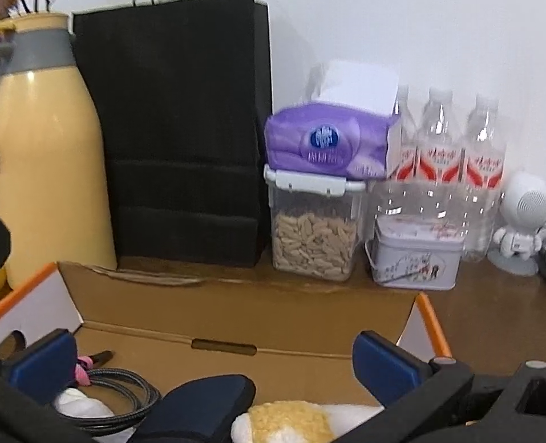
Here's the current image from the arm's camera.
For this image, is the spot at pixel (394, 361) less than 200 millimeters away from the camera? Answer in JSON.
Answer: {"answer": true}
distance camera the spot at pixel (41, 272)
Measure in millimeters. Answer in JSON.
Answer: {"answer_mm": 328}
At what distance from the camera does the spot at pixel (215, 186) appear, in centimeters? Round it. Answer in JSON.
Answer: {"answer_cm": 50}
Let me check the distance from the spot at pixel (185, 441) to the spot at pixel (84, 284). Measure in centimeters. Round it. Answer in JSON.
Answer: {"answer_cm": 21}
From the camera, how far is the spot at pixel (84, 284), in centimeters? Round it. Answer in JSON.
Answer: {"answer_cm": 36}
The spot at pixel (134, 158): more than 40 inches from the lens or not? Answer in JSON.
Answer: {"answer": false}
